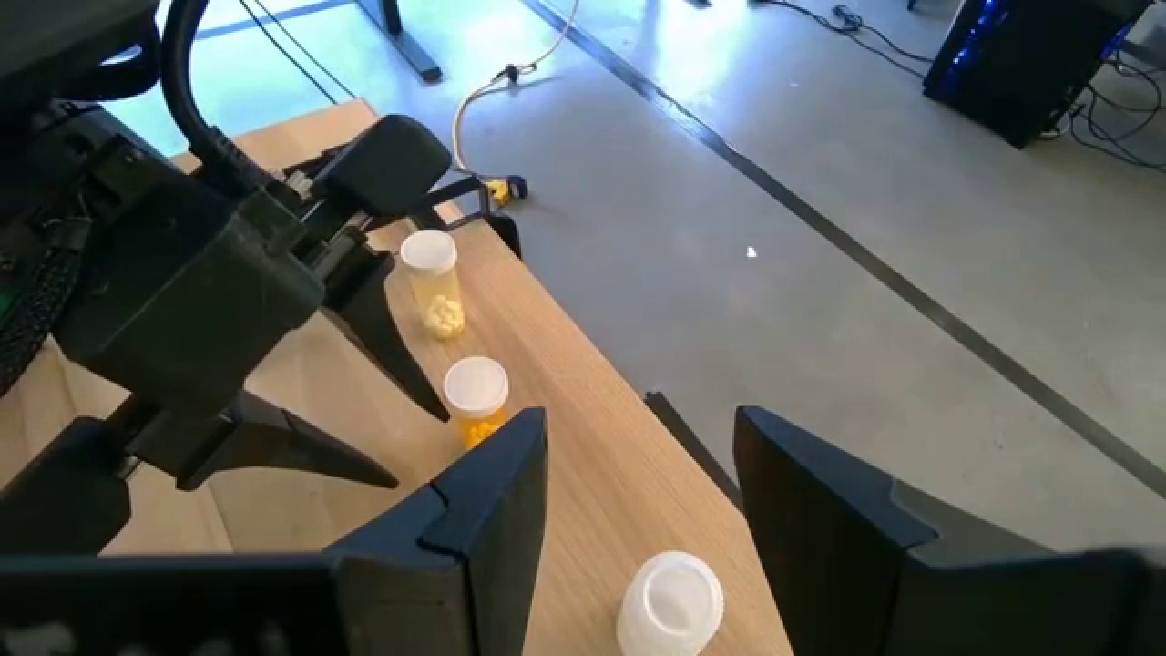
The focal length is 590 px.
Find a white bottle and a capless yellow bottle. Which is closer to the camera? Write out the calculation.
White bottle: pixel (673, 602), depth ~ 19.6 cm
Capless yellow bottle: pixel (432, 283), depth ~ 29.4 cm
Comparison: 19.6 < 29.4
Closer to the camera: white bottle
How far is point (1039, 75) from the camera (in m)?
2.132
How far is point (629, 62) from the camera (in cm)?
247.5
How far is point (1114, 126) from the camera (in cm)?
237.1
